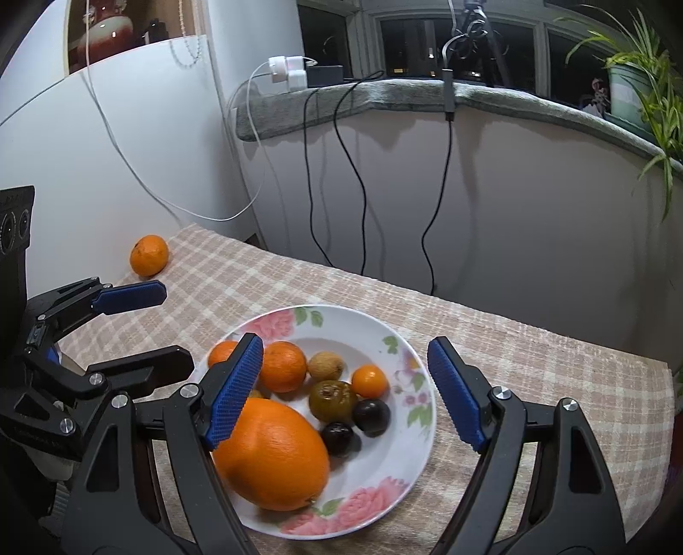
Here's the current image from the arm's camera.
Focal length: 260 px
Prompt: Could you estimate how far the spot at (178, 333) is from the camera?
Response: 0.24 metres.

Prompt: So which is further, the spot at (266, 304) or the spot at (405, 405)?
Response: The spot at (266, 304).

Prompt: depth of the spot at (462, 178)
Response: 0.32 metres.

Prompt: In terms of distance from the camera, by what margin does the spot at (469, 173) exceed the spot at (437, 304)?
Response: 0.07 metres.

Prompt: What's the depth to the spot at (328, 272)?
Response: 0.30 metres.

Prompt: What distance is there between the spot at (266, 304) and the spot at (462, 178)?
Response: 0.30 metres.

